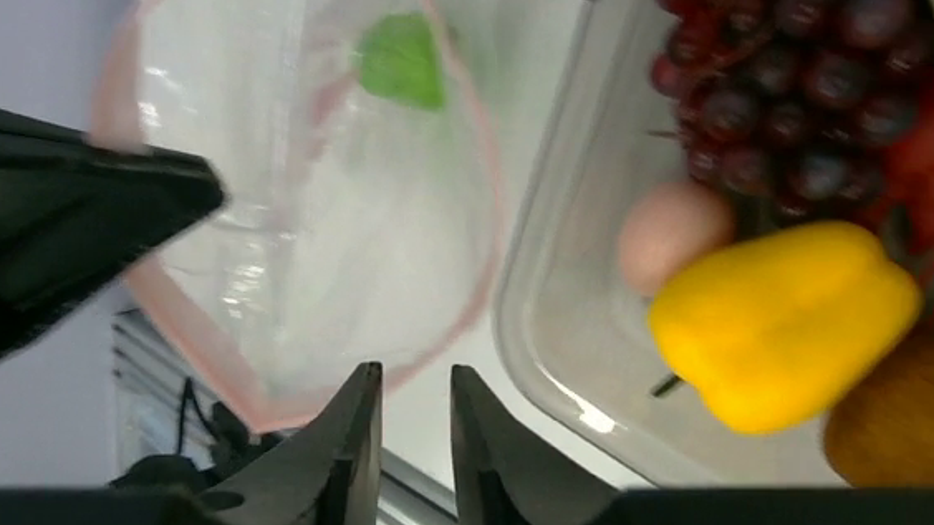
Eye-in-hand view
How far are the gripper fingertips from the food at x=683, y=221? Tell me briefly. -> 18.3 cm.
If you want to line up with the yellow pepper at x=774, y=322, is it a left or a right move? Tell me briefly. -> From what I can see, right.
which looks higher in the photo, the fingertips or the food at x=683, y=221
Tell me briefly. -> The food at x=683, y=221 is higher in the photo.
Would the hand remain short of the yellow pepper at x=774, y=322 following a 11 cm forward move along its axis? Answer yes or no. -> no
